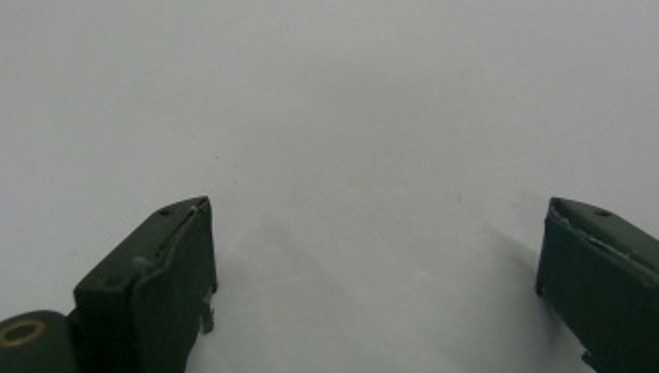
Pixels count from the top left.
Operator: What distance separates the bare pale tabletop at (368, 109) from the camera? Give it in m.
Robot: 0.135 metres
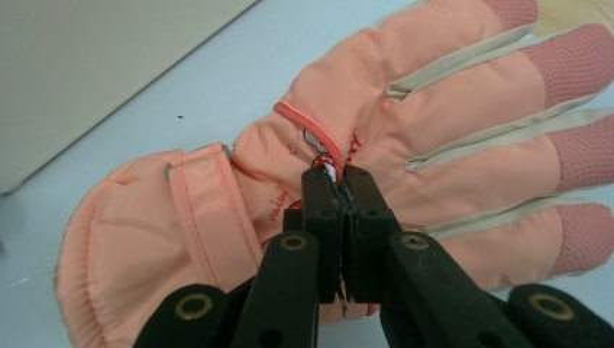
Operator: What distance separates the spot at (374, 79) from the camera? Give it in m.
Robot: 0.128 metres
